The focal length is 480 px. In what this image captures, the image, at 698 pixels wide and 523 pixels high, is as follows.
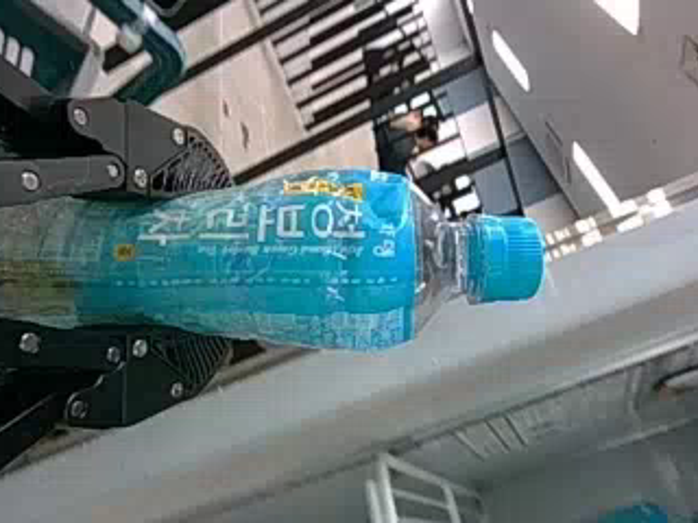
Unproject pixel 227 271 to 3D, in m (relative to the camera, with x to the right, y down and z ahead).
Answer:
(-0.031, 0.002, 0.124)

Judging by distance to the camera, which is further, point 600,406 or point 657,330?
point 600,406

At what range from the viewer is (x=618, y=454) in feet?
1.681

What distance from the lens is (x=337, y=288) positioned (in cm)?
11.6

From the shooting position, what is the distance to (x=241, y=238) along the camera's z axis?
125 mm

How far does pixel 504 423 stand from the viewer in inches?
13.86

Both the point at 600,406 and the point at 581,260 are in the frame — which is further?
the point at 600,406

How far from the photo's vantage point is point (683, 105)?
2713mm

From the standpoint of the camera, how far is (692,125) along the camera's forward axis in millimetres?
2729

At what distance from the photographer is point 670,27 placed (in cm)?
249.0

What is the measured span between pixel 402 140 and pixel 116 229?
4.759 meters

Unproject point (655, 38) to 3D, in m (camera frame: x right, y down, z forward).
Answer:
(1.836, -1.344, 2.673)

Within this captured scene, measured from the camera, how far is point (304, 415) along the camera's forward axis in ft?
0.903

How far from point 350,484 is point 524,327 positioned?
8.60 inches

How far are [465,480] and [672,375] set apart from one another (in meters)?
0.244

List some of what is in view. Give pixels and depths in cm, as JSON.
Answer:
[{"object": "bottle", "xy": [278, 262], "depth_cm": 12.0}]

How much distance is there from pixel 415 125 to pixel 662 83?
2346 mm

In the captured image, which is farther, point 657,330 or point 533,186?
point 533,186
